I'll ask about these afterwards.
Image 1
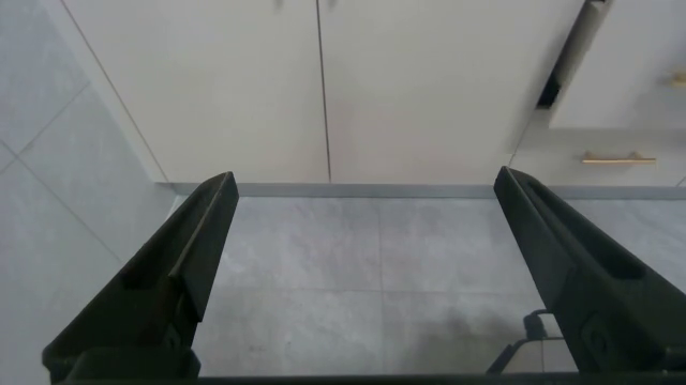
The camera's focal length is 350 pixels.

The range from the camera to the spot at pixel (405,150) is 80 cm.
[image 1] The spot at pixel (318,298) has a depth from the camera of 81 cm.
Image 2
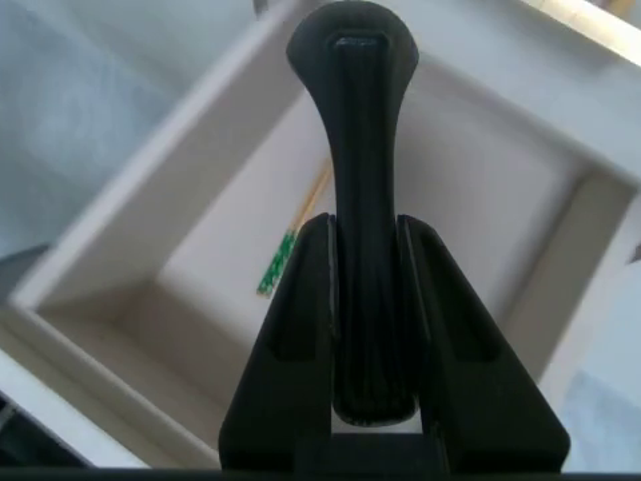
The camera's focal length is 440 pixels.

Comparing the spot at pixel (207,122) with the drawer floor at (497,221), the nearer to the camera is the spot at pixel (207,122).
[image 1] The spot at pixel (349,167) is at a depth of 84 cm.
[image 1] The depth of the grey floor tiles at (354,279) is 84 cm.
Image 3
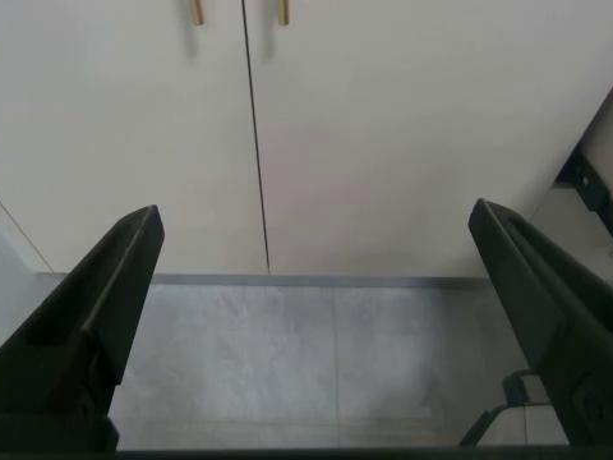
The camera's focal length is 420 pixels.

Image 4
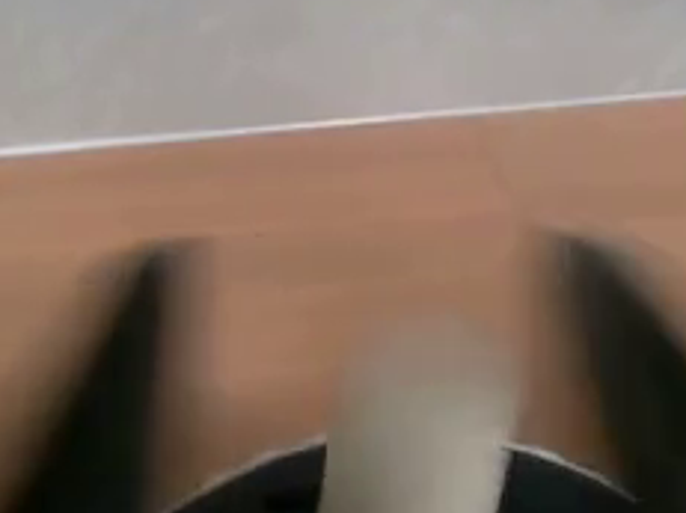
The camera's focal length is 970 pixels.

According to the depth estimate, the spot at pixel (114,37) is 57 cm from the camera.
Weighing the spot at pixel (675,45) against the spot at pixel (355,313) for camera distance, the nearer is the spot at pixel (355,313).
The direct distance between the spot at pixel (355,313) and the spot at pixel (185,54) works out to 19 cm.
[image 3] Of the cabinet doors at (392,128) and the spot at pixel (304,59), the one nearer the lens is the spot at pixel (304,59).
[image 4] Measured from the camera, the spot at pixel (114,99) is 59 cm away.
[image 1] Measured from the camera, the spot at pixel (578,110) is 69 cm away.
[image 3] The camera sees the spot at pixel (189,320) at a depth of 85 cm.
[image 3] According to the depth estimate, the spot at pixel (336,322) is 85 cm from the camera.
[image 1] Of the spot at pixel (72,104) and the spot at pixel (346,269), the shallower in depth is the spot at pixel (72,104).
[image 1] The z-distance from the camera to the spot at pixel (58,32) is 58 cm.
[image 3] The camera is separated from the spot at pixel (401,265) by 76 cm.
